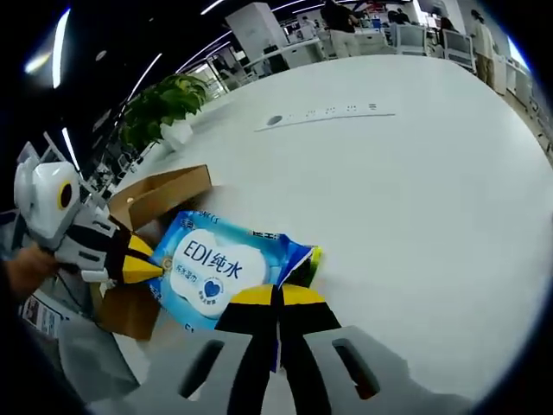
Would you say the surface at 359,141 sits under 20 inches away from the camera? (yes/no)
Yes
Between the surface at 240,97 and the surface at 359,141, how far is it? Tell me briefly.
Close to 25.6 inches.
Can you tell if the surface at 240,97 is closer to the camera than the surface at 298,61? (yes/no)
Yes
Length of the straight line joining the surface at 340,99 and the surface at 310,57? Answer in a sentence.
It comes to 107.7 inches.
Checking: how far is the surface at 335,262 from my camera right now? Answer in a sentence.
The camera is 6.0 inches from the surface at 335,262.
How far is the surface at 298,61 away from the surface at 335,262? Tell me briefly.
About 121.2 inches, straight-line.
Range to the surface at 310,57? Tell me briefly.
Looks like 82.9 inches.
